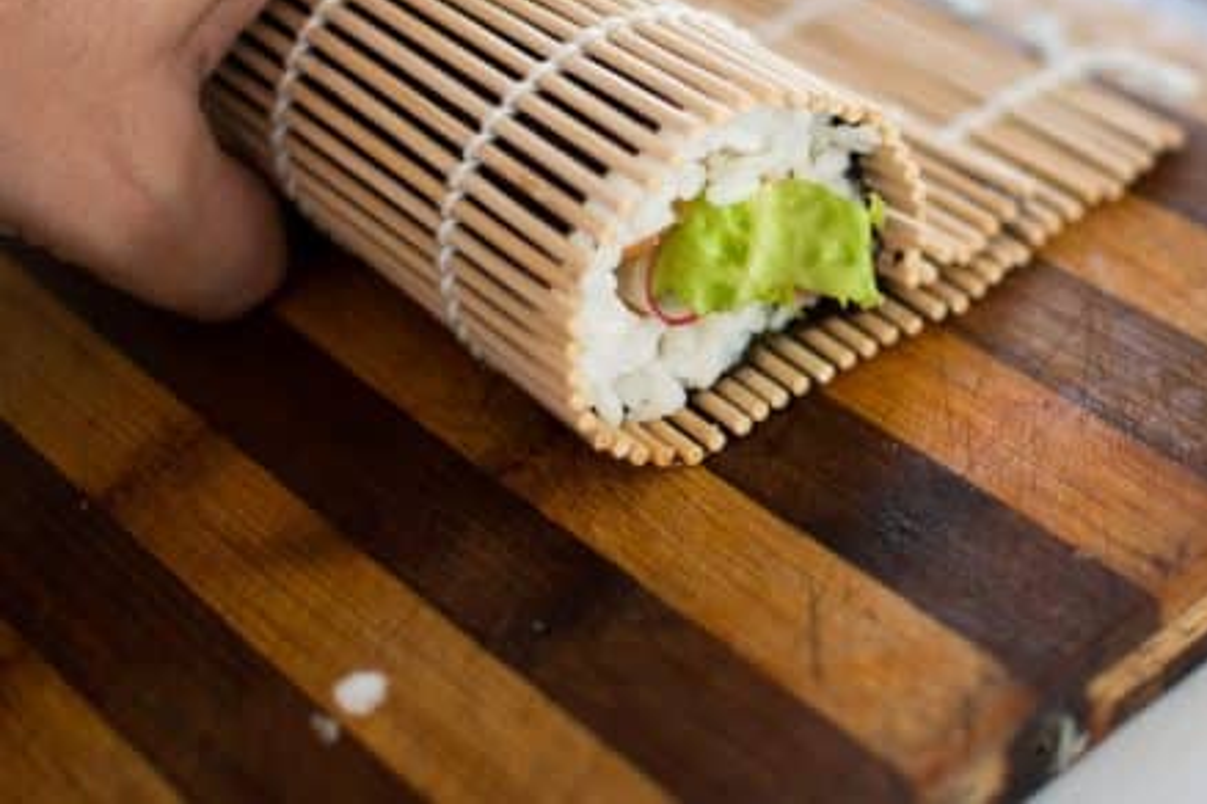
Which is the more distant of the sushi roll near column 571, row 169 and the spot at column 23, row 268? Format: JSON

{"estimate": "spot at column 23, row 268"}

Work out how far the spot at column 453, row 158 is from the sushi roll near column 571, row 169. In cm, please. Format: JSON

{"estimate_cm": 2.7}

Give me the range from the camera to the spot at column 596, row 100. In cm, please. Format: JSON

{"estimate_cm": 49.8}

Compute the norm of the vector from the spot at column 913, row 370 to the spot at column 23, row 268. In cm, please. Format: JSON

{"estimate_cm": 16.0}

